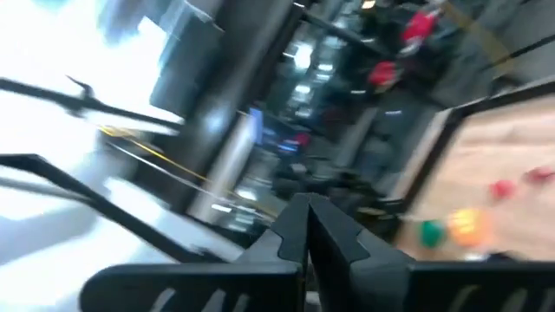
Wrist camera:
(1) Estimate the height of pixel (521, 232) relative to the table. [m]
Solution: About 0.000m
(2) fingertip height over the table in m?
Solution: About 0.321m
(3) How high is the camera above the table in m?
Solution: About 0.336m
